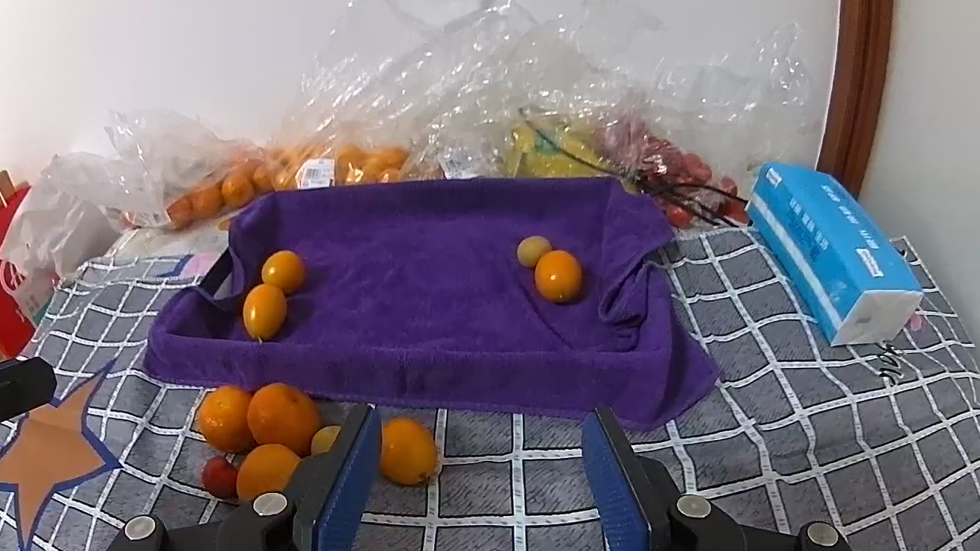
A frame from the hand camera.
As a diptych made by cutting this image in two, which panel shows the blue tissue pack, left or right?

right

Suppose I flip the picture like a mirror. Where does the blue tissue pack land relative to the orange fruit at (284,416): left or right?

left

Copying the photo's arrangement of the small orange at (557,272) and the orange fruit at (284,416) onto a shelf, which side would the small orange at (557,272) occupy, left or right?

right

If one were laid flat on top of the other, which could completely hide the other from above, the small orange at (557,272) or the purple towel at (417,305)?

the purple towel

